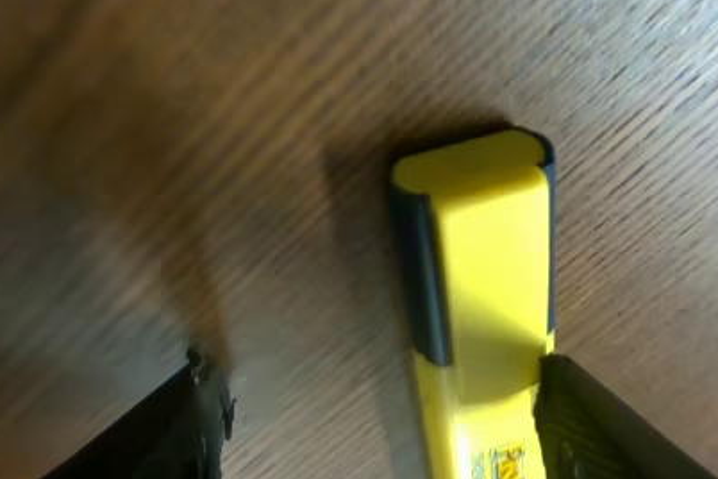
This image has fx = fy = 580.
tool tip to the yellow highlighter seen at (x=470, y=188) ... 0.040 metres
